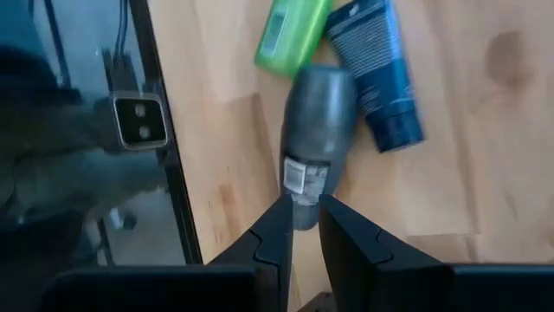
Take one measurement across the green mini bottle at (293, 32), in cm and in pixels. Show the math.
Actual span: about 3.8 cm
Edges: (265, 24), (319, 41)
Span in the image = sqrt((319 - 265)^2 + (41 - 24)^2) = 57 px
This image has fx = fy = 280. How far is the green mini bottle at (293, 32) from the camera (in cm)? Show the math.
Depth = focal length * actual span / span in the image = 280 * 3.8 / 57 = 18.7 cm
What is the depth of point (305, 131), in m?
0.167
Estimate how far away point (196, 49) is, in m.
0.237
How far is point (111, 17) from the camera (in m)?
0.253
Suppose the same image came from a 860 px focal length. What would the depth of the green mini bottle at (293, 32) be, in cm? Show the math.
Depth = focal length * actual span / span in the image = 860 * 3.8 / 57 = 57.3 cm
